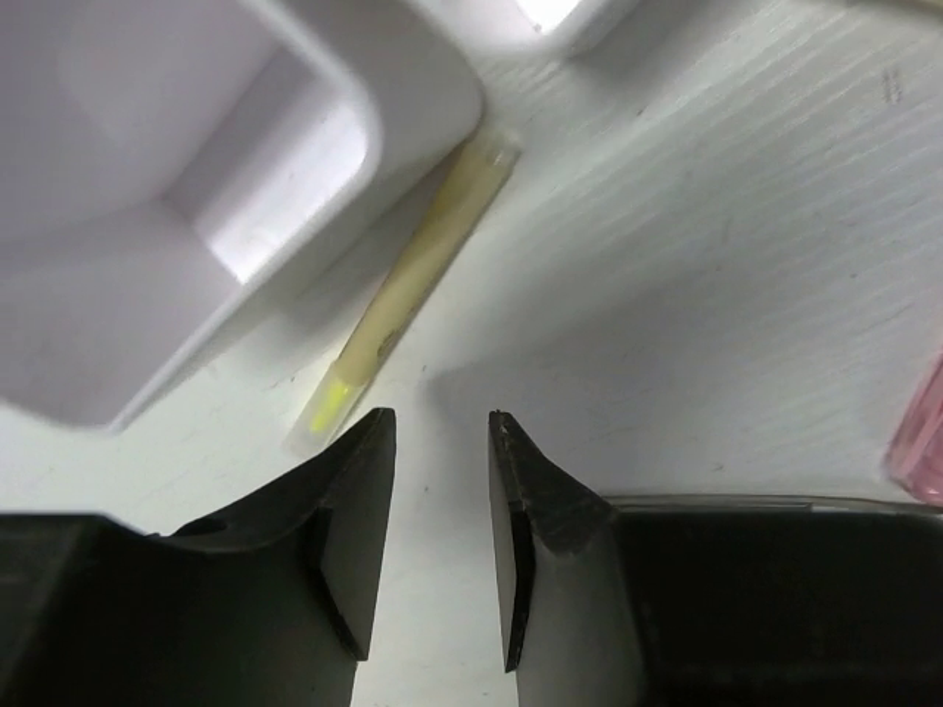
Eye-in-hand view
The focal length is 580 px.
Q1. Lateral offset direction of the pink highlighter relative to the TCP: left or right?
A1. right

